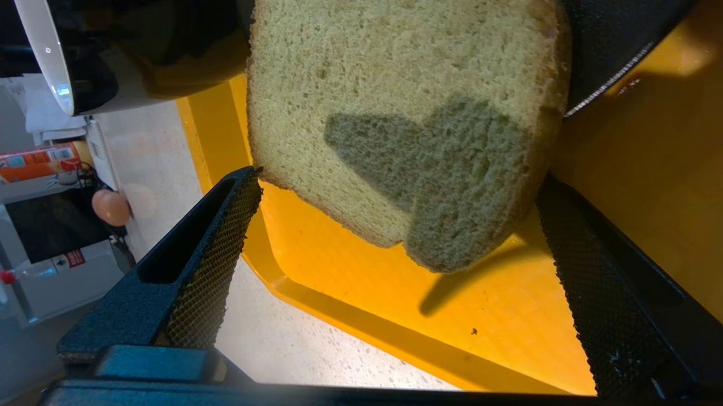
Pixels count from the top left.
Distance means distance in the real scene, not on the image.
Pixel (432, 297) and pixel (674, 361) are 0.12 m apart.
Depth comparison of pixel (150, 78) and pixel (674, 361): the farther is pixel (150, 78).
In this photo, of pixel (378, 151) and pixel (432, 297), the one closer to the camera is pixel (378, 151).
Weighing pixel (478, 219) against pixel (439, 301) for camera distance, the nearer is pixel (478, 219).
The camera's distance to pixel (518, 102) comes out to 0.10 m.
